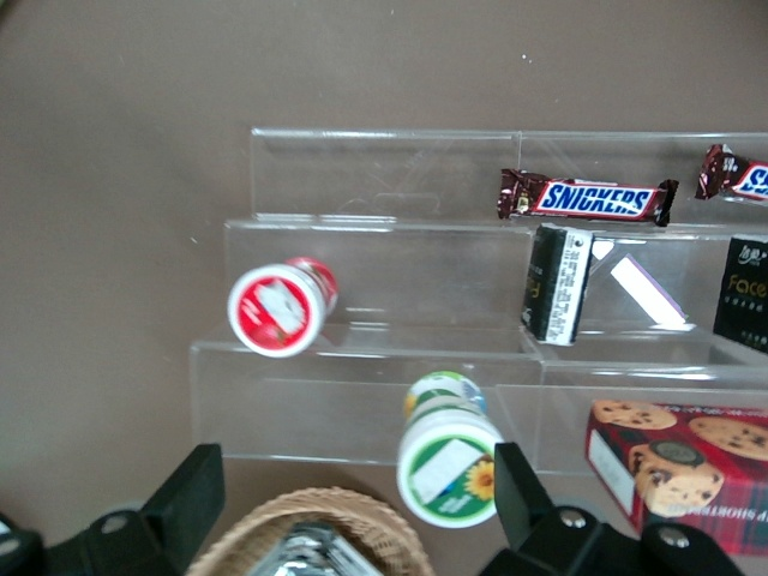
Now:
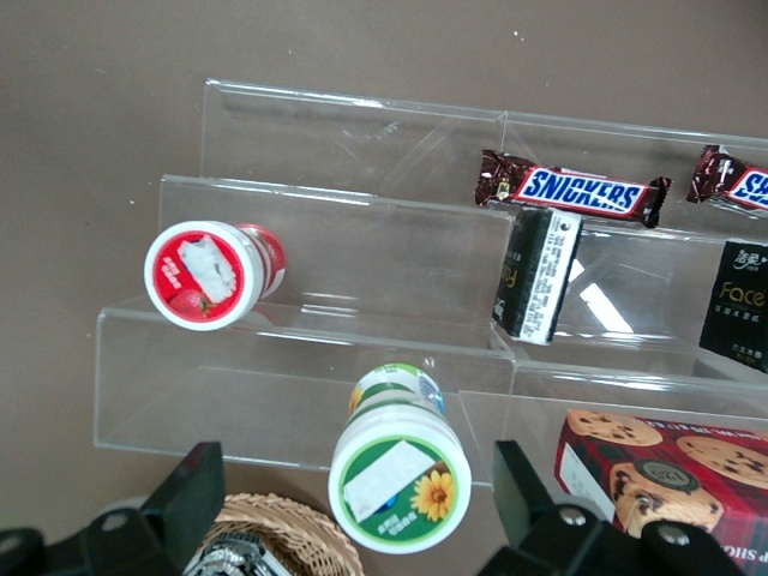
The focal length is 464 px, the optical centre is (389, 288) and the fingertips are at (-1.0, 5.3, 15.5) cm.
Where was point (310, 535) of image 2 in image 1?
[374, 521]
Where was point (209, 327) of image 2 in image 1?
[285, 353]
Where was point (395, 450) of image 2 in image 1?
[449, 447]
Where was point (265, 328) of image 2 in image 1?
[327, 348]
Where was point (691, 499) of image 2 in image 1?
[697, 472]
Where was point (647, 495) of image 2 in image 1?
[658, 470]
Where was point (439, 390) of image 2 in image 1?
[480, 389]
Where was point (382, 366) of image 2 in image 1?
[429, 374]
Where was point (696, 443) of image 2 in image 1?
[706, 423]
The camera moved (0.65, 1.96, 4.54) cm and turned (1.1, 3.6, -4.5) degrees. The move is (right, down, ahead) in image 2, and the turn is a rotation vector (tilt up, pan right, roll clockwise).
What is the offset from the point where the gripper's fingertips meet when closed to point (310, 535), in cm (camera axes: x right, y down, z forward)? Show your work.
In image 1: (374, 521)
Lens distortion: small
With the camera's turn undone = (374, 521) rotated by (-1.1, -3.6, 4.5) degrees = (326, 530)
Disparity in x = 326 - 310 = 16 px
Pixels from centre = 326 - 389 = -63 px
Depth = (focal length * move right - pixels from centre * move ahead) / disparity = (464 * 0.65 - (-63) * 4.54) / 16 = (301.6 - (-286.02)) / 16 = 587.62 / 16 = 36.7 cm
Right of the camera ≈ -6.4 cm
Down from the camera ≈ 19.7 cm
From the fingertips = (right, down, depth) - fingertips = (-6.4, 19.7, 36.7) - (-1.0, 5.3, 15.5) = (-5.4, 14.4, 21.2) cm
Would closing now pinch that exact spot? no
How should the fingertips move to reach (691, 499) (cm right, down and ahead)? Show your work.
In image 1: (697, 472)
Lens distortion: small
With the camera's turn undone = (697, 472) rotated by (-1.1, -3.6, 4.5) degrees = (644, 497)
Disparity in x = 644 - 691 = -47 px
Pixels from centre = 644 - 389 = 255 px
Depth = (focal length * move right - pixels from centre * move ahead) / disparity = (464 * 0.65 - 255 * 4.54) / (-47) = (301.6 - 1157.7) / (-47) = -856.1 / (-47) = 18.2 cm
Right of the camera ≈ 12.0 cm
Down from the camera ≈ 8.4 cm
From the fingertips = (right, down, depth) - fingertips = (12.0, 8.4, 18.2) - (-1.0, 5.3, 15.5) = (13.0, 3.1, 2.7) cm
Would closing now pinch that exact spot? no
